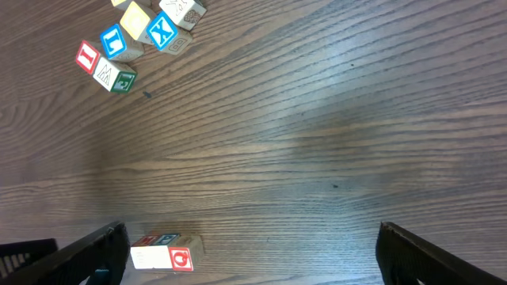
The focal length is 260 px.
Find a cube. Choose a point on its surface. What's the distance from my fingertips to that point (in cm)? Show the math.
Where the fingertips would meet: at (250, 235), depth ≈ 9.5 cm
Cube: at (171, 39), depth ≈ 26.5 cm
Ahead = object depth − fingertip depth = 26.5 − 9.5 = 17.0 cm
Right of the fingertips ≈ -8.2 cm
Down from the fingertips ≈ -14.1 cm
Straight-line distance = √(ahead² + right² + down²) = √(17.0² + (-8.2)² + (-14.1)²) = 23.6 cm
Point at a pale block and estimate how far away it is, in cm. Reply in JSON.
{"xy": [138, 17], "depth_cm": 27.2}
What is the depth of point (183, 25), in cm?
27.0
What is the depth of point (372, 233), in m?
0.263
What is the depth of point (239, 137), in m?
0.291
